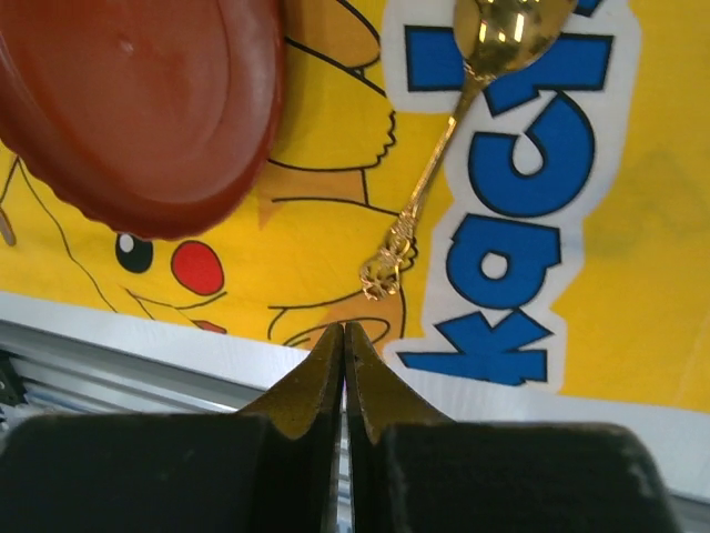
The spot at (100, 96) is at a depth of 8 in.
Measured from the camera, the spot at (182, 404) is 13 in away.
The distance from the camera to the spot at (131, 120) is 8 in.
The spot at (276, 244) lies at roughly 9 in from the camera.
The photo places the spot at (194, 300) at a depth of 10 in.
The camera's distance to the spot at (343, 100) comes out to 7 in.
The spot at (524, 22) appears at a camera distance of 5 in.
